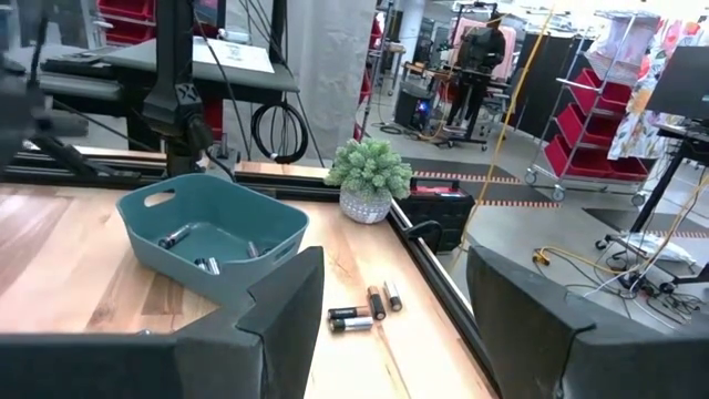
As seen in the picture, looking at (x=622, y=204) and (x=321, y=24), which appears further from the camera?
(x=622, y=204)

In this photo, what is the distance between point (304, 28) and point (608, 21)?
303.8 cm

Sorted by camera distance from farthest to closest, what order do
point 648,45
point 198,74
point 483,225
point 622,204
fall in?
point 622,204
point 648,45
point 483,225
point 198,74

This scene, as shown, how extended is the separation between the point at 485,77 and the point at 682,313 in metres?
2.96

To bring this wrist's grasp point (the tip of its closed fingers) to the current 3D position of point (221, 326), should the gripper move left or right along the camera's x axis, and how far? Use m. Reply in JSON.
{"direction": "left", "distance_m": 0.034}

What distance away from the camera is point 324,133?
232.9 centimetres

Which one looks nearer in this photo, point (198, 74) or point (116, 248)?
point (116, 248)

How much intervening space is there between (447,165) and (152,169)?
10.914ft

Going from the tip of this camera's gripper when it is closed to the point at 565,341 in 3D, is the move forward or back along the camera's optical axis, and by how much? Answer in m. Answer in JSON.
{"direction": "back", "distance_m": 0.049}

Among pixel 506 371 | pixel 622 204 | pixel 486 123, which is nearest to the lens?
pixel 506 371

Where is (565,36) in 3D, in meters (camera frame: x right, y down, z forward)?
(2.200, -1.767, 3.803)

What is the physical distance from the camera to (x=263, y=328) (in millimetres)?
61

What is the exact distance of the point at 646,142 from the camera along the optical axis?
10.984 feet

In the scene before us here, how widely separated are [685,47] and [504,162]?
85.08 inches

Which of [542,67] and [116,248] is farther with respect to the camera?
[542,67]

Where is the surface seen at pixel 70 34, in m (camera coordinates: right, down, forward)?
(-2.237, -1.281, 2.736)

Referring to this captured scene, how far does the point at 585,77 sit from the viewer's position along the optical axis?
3.30 metres

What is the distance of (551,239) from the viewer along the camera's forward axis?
2.73 metres

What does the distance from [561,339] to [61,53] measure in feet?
4.42

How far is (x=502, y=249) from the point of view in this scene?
244.2 cm

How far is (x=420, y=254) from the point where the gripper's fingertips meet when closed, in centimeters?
46.3

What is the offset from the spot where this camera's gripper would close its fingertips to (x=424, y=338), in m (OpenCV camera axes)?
(0.065, 0.142, 0.308)

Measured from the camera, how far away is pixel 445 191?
2.07 metres

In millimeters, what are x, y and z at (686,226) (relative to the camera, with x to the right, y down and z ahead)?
(3011, 236, 3275)

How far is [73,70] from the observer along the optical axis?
2.898 feet

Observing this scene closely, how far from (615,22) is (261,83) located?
3.72 m

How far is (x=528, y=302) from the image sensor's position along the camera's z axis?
71mm
